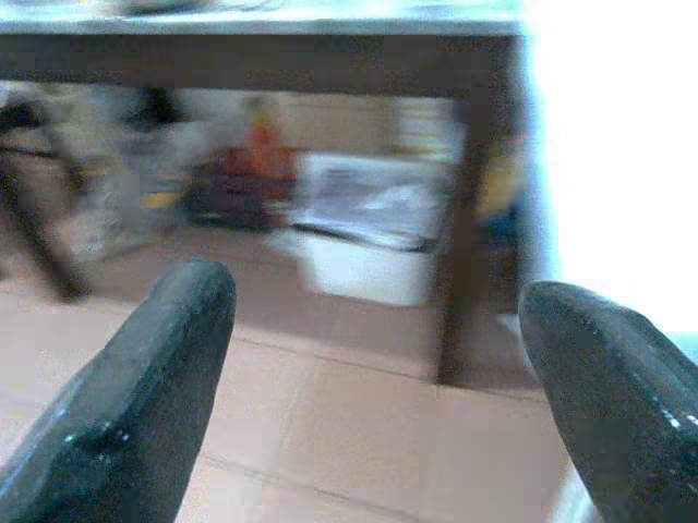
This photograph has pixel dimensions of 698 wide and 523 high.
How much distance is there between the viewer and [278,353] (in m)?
1.03

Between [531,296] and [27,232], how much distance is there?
119.8 cm

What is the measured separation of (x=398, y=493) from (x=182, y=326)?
0.86m

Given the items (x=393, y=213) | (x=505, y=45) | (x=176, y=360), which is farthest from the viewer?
(x=393, y=213)

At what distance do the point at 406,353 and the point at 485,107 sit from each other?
24.29 inches

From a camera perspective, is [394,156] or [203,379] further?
[394,156]

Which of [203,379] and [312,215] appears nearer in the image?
[203,379]

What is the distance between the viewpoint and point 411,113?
1.07 m

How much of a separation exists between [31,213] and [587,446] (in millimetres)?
1214

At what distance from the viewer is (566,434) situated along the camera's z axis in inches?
3.33

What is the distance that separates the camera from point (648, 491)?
2.49 inches

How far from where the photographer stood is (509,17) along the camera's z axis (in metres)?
0.48

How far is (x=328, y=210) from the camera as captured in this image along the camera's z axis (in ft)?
3.24

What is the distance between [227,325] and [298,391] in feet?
2.96

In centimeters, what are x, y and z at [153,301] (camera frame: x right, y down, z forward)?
(-3.6, 0.8, 7.8)

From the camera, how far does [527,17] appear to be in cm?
47.4

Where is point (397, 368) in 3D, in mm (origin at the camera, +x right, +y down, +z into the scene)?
(92, 246, 985)

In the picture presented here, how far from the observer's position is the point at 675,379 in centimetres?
6.3

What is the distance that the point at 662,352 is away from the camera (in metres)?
0.07

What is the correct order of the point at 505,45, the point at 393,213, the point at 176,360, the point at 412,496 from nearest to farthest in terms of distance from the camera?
the point at 176,360
the point at 505,45
the point at 412,496
the point at 393,213

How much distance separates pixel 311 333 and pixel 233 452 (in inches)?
12.24

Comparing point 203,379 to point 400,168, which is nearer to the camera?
point 203,379

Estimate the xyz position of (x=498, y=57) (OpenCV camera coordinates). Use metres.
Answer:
(0.162, -0.227, 0.504)
